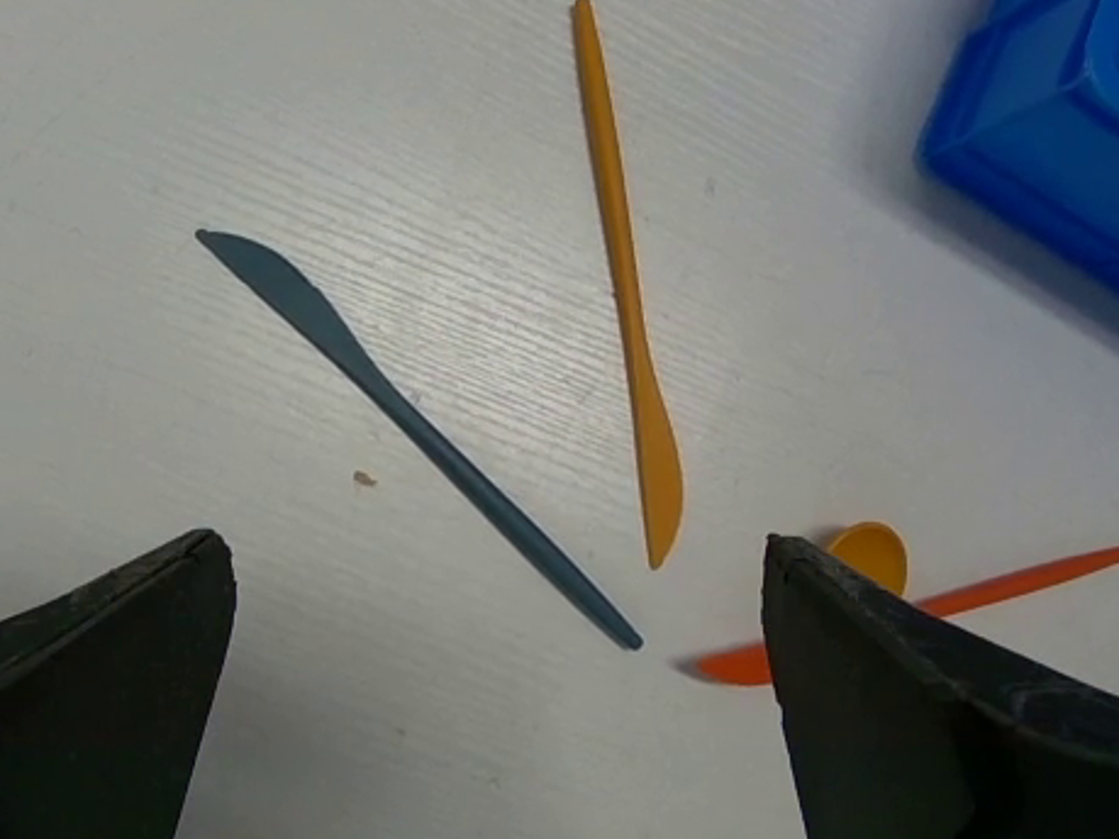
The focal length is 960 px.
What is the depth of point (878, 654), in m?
0.098
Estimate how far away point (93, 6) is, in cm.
28.2
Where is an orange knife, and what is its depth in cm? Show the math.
Pixel: (625, 281)
Endpoints: (590, 2), (670, 552)
Span in pixels = sqrt((670 - 590)**2 + (552 - 2)**2) = 556 px
Actual span ~ 18.5 cm
Distance = focal length * actual span / span in pixels = 960 * 18.5 / 556 = 31.9 cm
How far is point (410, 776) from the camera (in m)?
0.298
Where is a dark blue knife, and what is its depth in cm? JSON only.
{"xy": [413, 437], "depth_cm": 30.0}
